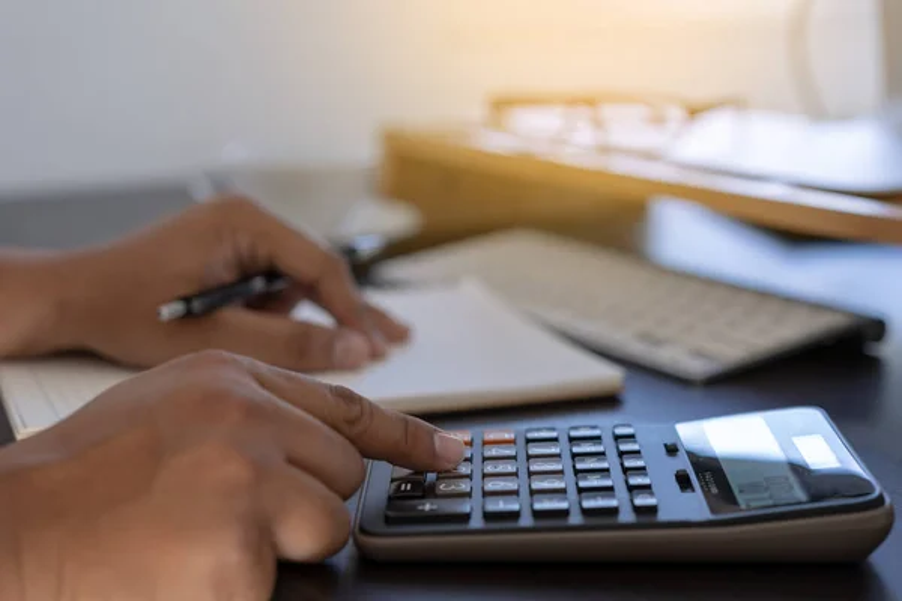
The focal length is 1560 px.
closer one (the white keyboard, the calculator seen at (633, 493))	the calculator
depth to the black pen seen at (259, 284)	65.5 cm
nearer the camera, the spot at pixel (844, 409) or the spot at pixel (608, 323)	the spot at pixel (844, 409)
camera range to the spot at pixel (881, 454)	54.2 cm
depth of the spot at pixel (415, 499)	48.4 cm
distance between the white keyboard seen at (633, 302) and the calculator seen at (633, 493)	22.7 cm
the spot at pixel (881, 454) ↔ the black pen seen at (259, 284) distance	26.3 cm
